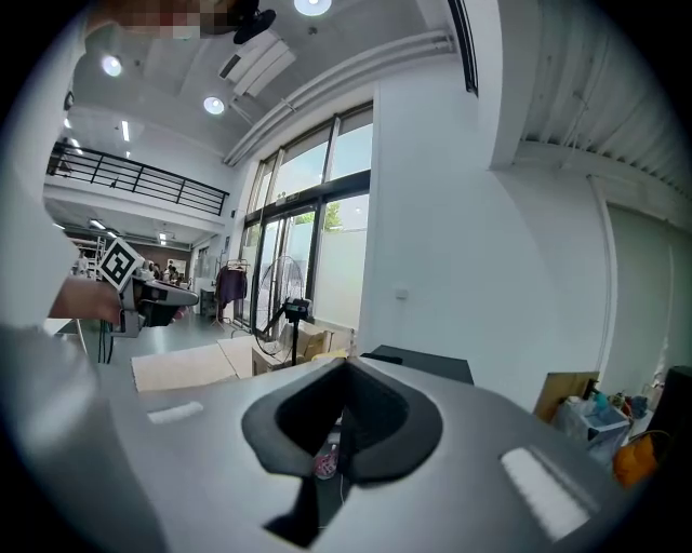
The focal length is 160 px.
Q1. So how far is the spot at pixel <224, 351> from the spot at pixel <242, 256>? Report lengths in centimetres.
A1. around 233.4 centimetres

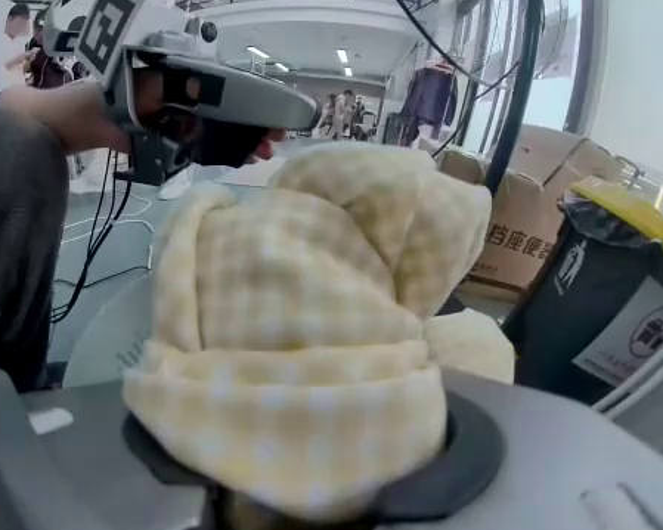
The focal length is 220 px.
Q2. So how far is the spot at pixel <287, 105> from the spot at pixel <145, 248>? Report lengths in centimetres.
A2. around 91.1 centimetres

